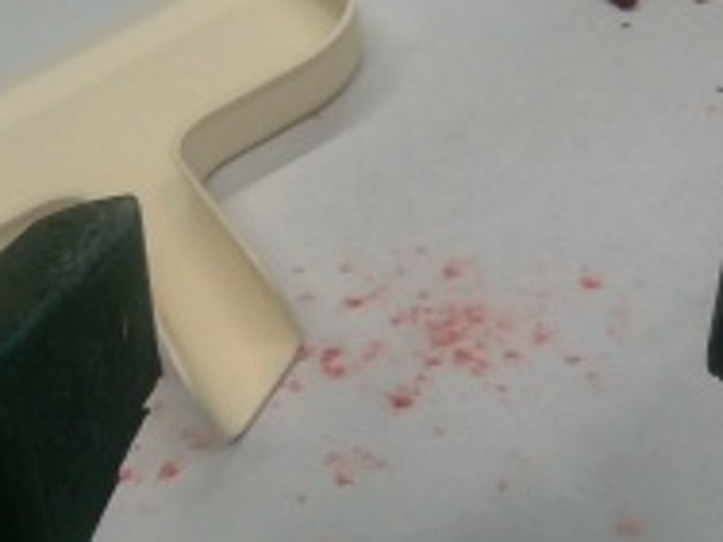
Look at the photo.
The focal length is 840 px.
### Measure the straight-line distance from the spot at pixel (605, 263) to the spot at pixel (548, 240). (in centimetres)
1.5 centimetres

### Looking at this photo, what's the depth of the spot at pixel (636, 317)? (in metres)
The camera is 0.180 metres from the spot at pixel (636, 317).

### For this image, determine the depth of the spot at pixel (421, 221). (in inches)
Maybe 8.3 inches.

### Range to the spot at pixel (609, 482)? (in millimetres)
157 millimetres from the camera.

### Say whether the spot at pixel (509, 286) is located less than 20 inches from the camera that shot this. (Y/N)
Y

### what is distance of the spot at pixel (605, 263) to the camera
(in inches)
Estimated at 7.5 inches.

